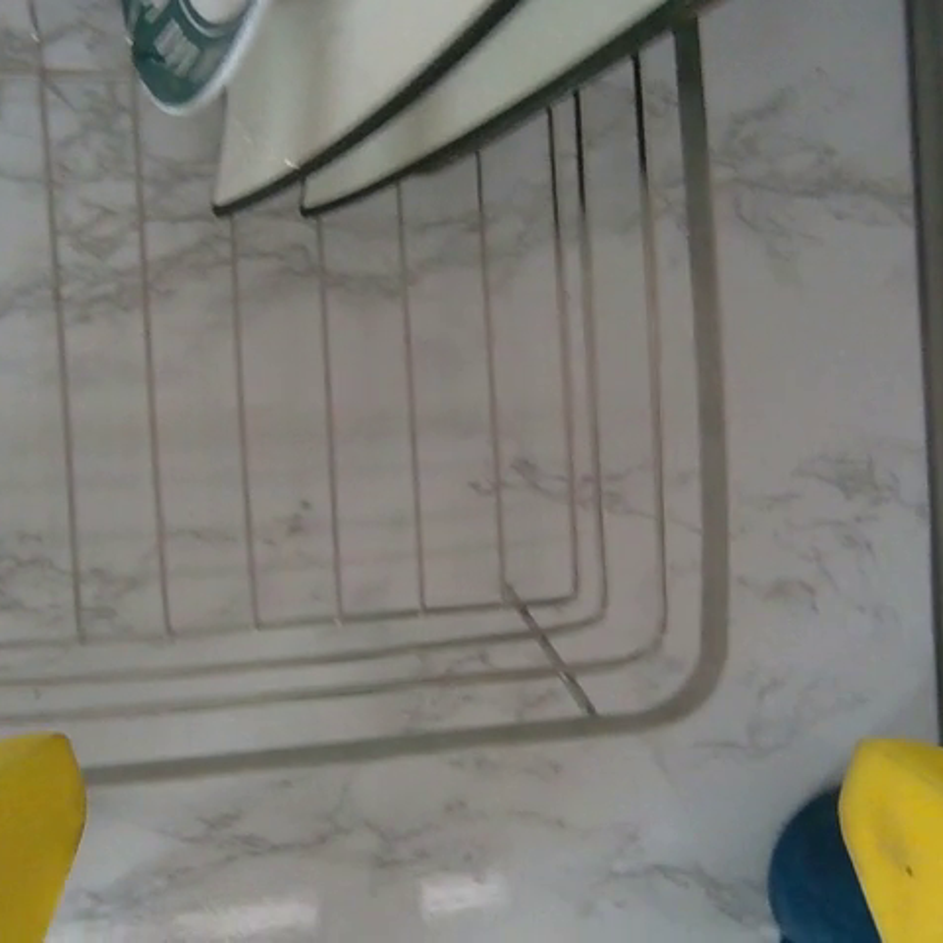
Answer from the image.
**How much farther forward along the gripper's pointing direction is the blue mug at <808, 885> than the fingertips?**
Roughly 0.140 m.

**How far must the arm move sideways so the gripper is aligned with the blue mug at <808, 885>?**
0.137 m to the right.

**Is the rack at <321, 492> right of the gripper or left of it?**
Left.

**What is the distance between the camera and the rack at <321, 492>?**
Roughly 0.301 m.

